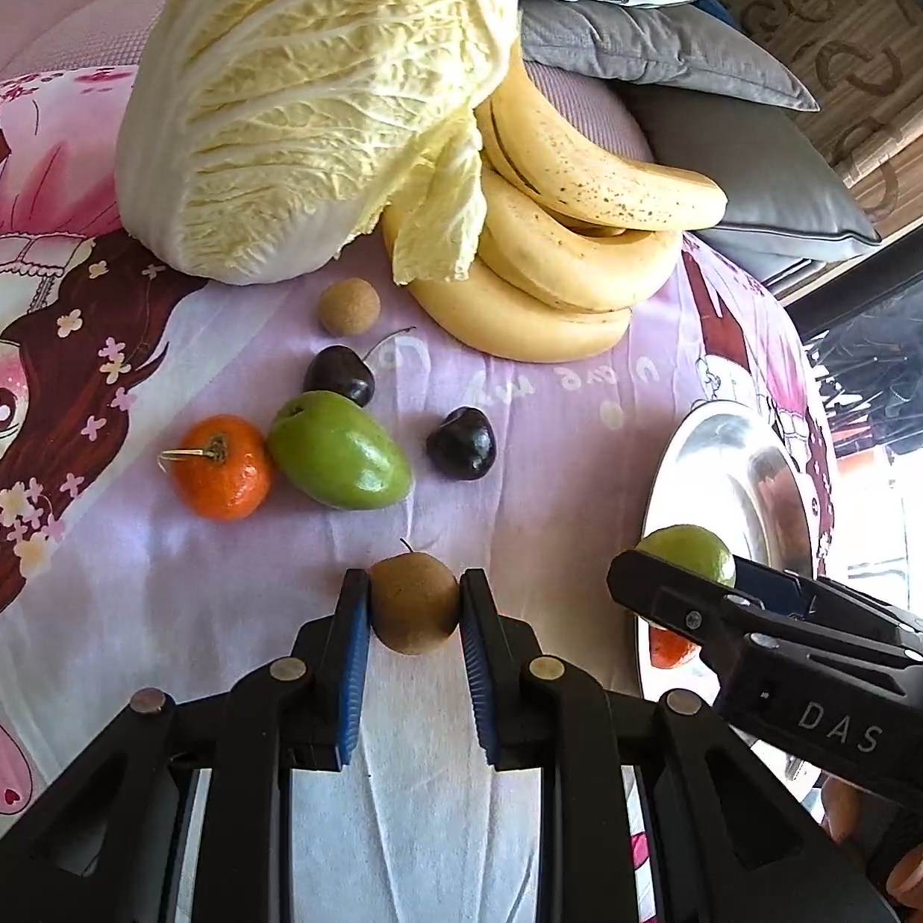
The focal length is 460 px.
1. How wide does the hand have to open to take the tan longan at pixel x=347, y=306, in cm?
2.7cm.
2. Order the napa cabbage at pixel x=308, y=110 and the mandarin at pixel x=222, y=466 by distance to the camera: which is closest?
The napa cabbage.
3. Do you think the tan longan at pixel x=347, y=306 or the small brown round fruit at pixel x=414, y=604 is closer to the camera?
The small brown round fruit.
